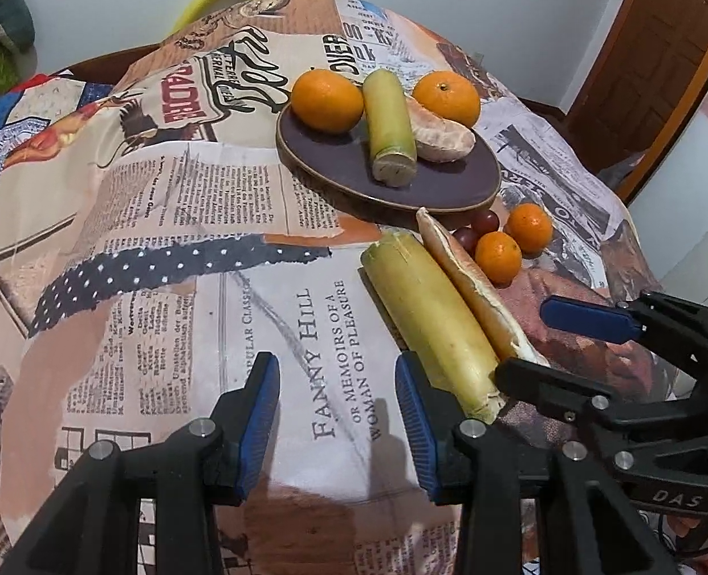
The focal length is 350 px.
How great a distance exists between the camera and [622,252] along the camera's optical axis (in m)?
0.306

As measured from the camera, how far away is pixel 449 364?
0.494 ft

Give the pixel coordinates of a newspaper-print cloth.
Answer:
(167, 258)

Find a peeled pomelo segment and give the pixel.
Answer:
[439, 133]

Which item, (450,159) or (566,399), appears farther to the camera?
(450,159)

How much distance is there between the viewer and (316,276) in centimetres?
19.5

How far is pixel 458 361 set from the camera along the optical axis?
0.149 metres

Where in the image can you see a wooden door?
[675, 36]

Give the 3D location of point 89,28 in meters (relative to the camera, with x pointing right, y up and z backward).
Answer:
(-1.059, 1.034, -0.799)

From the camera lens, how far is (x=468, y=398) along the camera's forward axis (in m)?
0.141

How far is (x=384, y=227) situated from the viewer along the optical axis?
0.231 metres

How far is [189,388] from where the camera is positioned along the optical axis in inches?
5.59

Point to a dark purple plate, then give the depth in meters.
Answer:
(446,187), 0.267 meters

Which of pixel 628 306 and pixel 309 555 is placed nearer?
pixel 309 555

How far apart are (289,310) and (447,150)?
187 mm

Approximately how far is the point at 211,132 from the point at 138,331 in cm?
17.4

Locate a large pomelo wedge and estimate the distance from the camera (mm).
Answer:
[475, 287], 163 mm

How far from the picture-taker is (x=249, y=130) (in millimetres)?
257

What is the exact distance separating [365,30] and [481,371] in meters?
0.597

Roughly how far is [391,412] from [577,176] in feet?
1.333

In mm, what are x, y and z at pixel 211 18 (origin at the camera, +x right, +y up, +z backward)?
(-288, 549, -515)

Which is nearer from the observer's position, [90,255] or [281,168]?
[90,255]
